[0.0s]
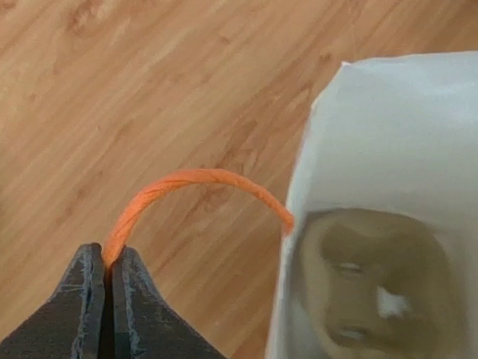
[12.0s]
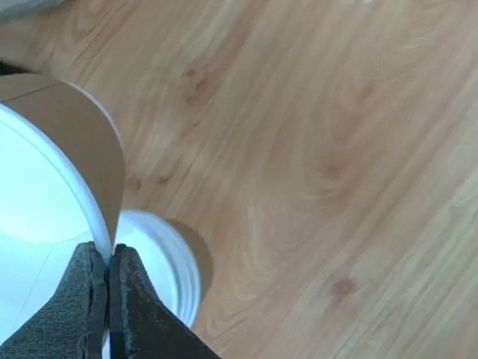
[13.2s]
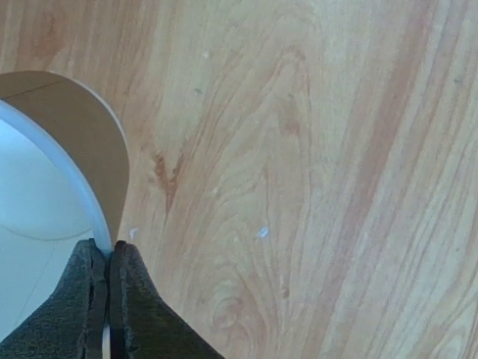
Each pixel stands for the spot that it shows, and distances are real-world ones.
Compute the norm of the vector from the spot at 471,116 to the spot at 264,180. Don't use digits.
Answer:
Eight centimetres.
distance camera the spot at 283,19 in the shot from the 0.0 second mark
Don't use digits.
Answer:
Fifty-five centimetres.
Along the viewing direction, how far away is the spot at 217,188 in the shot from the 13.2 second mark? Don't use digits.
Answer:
Twenty-six centimetres.
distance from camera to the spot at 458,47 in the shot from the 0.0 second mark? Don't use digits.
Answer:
Fifty-six centimetres.
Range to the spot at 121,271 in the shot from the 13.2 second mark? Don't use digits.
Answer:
Twelve centimetres.
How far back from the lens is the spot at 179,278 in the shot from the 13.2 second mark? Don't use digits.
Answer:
Twenty-seven centimetres.
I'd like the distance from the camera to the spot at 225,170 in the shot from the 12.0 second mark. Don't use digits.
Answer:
Forty-five centimetres.
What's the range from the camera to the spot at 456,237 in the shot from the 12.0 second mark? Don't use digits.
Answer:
Forty-two centimetres.
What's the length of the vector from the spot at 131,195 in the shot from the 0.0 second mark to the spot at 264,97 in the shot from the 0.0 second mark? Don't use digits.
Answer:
Fourteen centimetres.
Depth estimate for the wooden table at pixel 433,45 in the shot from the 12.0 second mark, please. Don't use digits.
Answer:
Forty-two centimetres.
